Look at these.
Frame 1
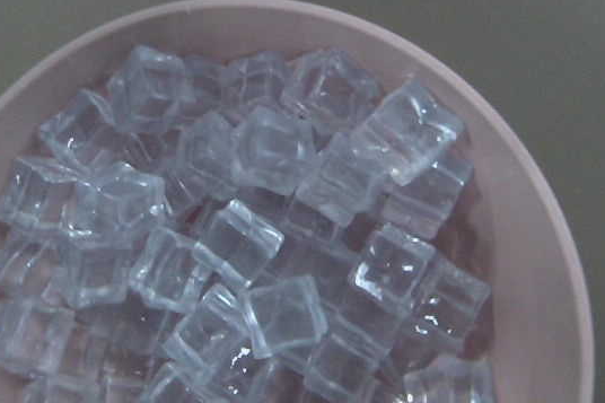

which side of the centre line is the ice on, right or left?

right

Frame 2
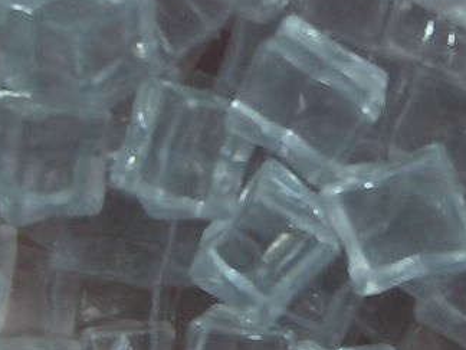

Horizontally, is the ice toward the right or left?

right

